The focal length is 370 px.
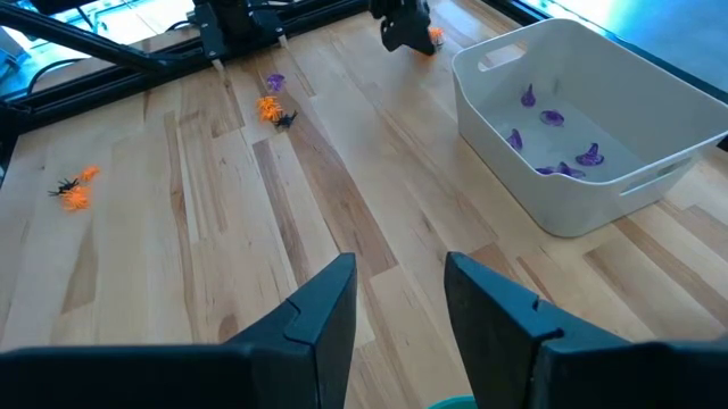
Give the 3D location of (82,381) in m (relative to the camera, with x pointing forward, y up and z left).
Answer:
(0.035, -0.017, 0.028)

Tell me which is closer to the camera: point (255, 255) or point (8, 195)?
point (255, 255)

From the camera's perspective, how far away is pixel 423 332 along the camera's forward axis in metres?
0.283

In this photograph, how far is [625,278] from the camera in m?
0.284

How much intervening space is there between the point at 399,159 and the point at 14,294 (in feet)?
1.338

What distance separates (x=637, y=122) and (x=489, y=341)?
1.164 feet

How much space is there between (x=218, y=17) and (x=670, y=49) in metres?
2.134

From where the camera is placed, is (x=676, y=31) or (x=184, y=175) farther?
(x=676, y=31)

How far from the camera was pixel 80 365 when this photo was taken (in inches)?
1.36

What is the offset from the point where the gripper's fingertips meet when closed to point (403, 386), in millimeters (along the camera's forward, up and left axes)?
(152, -112, -13)

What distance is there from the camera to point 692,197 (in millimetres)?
317

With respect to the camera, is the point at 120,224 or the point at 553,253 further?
the point at 120,224

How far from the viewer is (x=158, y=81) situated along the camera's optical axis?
1.847 feet

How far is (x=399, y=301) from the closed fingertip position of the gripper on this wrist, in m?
0.200

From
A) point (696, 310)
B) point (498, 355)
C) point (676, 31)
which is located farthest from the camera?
point (676, 31)

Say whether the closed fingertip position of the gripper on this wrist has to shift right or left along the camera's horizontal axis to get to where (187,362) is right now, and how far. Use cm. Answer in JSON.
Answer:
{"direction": "left", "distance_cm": 2.8}

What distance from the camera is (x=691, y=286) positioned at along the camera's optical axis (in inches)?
10.74

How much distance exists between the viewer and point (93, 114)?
0.543 m

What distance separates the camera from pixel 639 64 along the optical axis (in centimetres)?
31.5

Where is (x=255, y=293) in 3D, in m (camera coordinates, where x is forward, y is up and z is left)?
(0.323, -0.079, 0.101)

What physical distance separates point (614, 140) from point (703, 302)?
16.5cm

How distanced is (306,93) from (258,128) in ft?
0.270

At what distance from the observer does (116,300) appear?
1.114ft

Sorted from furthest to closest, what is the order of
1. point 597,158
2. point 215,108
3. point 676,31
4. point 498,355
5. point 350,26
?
point 676,31
point 350,26
point 215,108
point 597,158
point 498,355

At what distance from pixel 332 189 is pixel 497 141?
0.167 metres

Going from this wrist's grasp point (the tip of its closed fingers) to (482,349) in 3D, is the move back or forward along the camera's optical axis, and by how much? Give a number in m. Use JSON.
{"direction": "back", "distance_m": 0.030}

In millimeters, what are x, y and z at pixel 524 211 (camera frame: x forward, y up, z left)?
(334, -7, -140)
